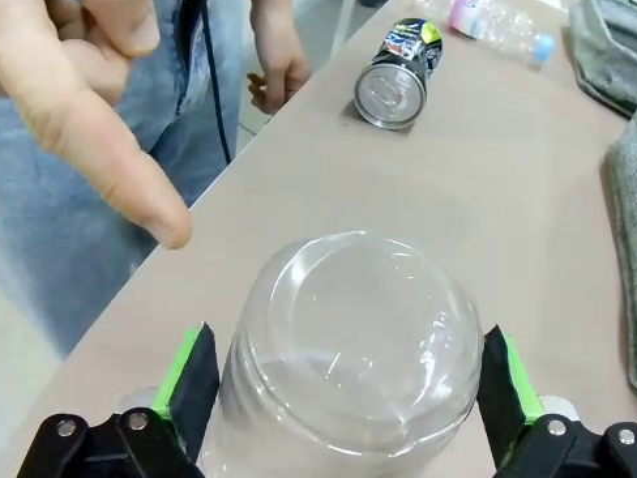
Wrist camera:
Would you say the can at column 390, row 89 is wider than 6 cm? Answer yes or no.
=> No
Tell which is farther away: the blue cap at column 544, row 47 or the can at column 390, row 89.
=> In terms of distance to the camera, between the blue cap at column 544, row 47 and the can at column 390, row 89 the larger belongs to the blue cap.
